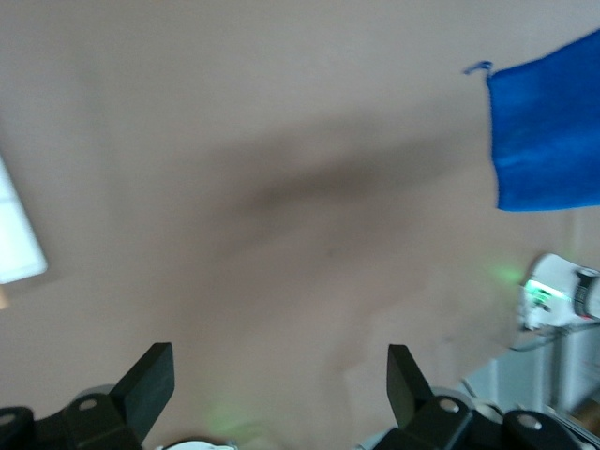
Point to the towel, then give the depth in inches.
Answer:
(549, 131), 12.9 inches
